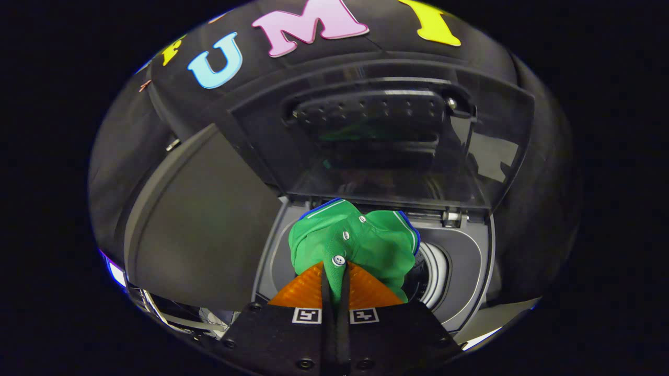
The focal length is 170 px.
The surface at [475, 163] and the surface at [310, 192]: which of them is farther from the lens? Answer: the surface at [310, 192]
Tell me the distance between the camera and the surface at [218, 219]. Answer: 219 mm
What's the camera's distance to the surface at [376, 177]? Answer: 199 mm
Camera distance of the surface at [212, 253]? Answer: 200 mm
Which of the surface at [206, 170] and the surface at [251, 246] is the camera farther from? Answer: the surface at [251, 246]
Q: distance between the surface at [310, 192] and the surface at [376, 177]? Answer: 114 mm
